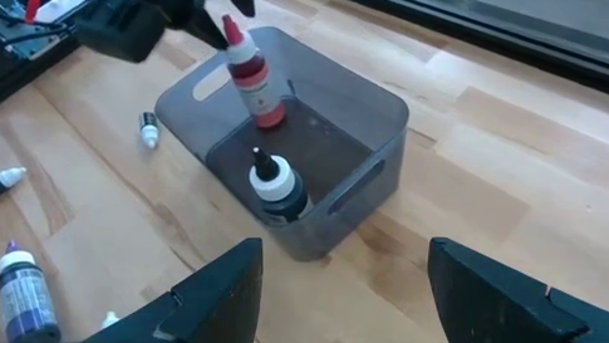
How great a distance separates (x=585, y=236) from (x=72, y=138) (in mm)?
536

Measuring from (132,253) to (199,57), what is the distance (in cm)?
27.2

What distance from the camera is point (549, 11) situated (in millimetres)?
1531

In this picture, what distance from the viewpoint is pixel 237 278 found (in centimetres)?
8.0

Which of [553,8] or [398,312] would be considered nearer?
[398,312]

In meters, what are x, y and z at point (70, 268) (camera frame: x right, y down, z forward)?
(-0.220, 0.092, 0.386)

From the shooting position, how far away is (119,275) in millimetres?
368

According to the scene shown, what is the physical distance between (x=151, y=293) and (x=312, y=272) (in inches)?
5.59

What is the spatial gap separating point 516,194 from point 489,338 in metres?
0.283

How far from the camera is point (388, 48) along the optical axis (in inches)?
18.13

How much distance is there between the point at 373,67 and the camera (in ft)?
1.471

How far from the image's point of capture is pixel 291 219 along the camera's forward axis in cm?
28.1

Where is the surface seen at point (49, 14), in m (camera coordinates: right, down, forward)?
(-0.399, -0.245, 0.659)

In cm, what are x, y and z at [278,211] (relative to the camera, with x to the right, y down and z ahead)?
(-1.7, 2.7, 27.3)

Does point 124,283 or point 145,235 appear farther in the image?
point 145,235

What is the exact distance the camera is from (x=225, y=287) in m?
0.075

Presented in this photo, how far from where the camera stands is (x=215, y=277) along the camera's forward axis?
0.080 m

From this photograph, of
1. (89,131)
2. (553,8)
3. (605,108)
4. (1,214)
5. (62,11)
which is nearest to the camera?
(605,108)

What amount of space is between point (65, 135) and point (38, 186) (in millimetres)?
75

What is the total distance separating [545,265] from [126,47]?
0.316m

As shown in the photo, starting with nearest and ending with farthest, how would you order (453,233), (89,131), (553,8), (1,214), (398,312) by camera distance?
(398,312) → (453,233) → (1,214) → (89,131) → (553,8)

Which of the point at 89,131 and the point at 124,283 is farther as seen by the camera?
the point at 89,131

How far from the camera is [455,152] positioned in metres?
0.361
